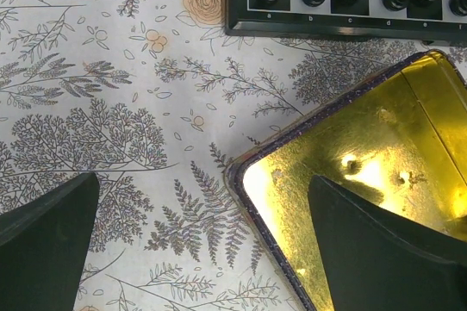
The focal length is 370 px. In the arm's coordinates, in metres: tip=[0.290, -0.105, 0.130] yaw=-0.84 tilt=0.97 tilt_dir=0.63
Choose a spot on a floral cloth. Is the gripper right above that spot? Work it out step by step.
Floral cloth: at (47, 65)
Going straight down, the gripper lands at: (182, 175)
Offset right in the picture ≈ -0.097 m
Offset up in the picture ≈ 0.079 m
Picture right, in the arm's axes = (cos(yaw), sin(yaw)) = (cos(-0.84), sin(-0.84)) = (0.667, -0.745)
Picture up, in the arm's axes = (-sin(yaw), cos(yaw)) = (0.745, 0.667)
Move = offset right × picture right + offset up × picture up = -0.097 × (0.667, -0.745) + 0.079 × (0.745, 0.667) = (-0.006, 0.125) m
Goal = tip + move = (0.290, -0.105) + (-0.006, 0.125) = (0.284, 0.020) m
Length of the move = √((-0.006)² + 0.125²) = 0.125 m
Lined up (within 0.02 m)? 0.125 ≥ 0.02, so no
